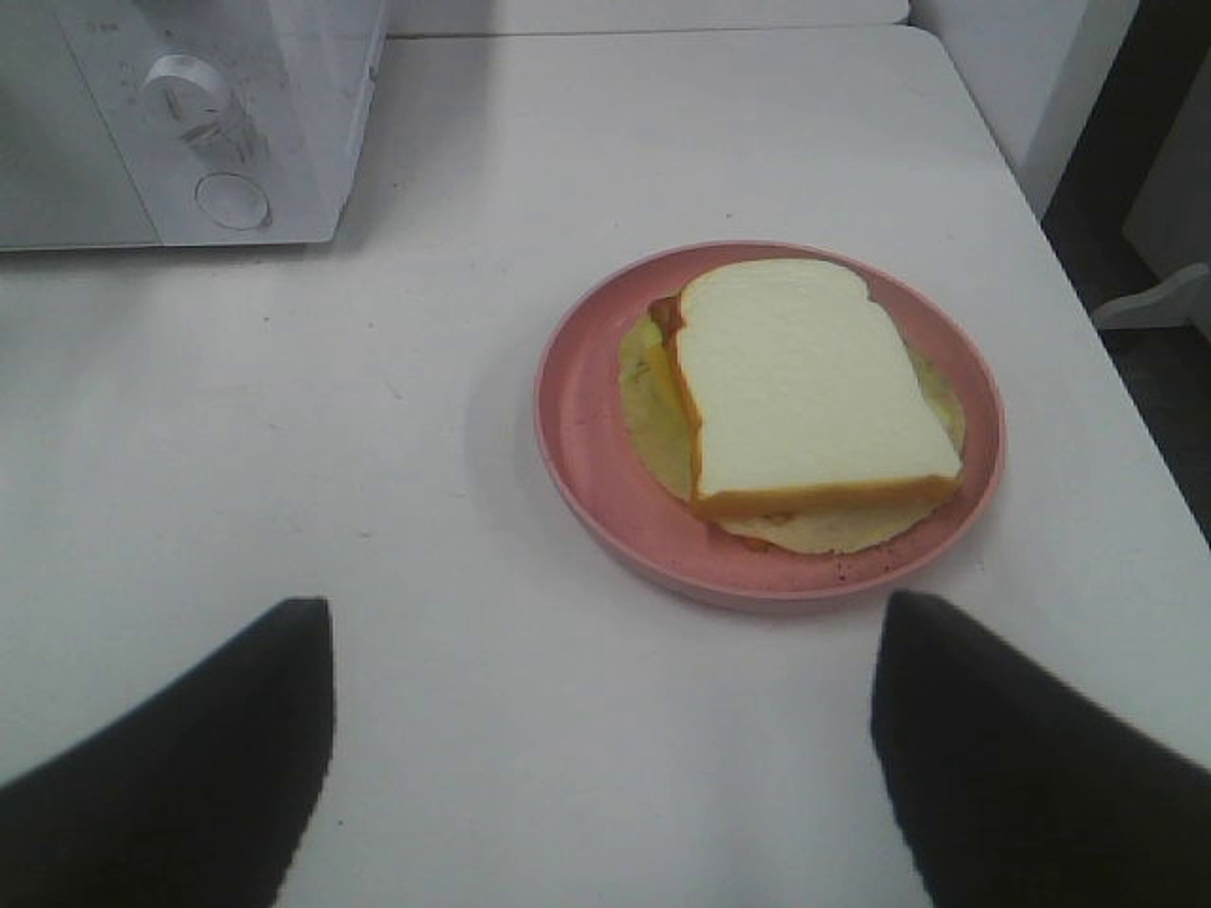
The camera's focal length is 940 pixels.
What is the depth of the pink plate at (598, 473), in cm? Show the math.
Physical size ≈ 20.8 cm
Edge pixels: (536, 427), (1003, 427)
Size in pixels = 1003 - 536 = 467 px
Depth = focal length · physical size / size in pixels = 940 · 20.8 / 467 = 41.9 cm
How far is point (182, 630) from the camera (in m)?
0.389
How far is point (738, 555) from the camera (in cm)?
40.2
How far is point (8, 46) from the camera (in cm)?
42.3
